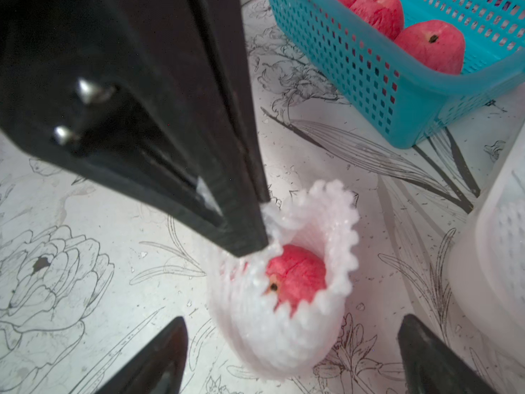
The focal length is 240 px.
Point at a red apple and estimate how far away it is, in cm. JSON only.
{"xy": [431, 41], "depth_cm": 22.0}
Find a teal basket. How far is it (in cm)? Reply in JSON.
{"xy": [521, 26], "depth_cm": 27.0}
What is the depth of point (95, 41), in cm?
4.5
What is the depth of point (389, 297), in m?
0.187
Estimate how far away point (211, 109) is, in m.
0.060
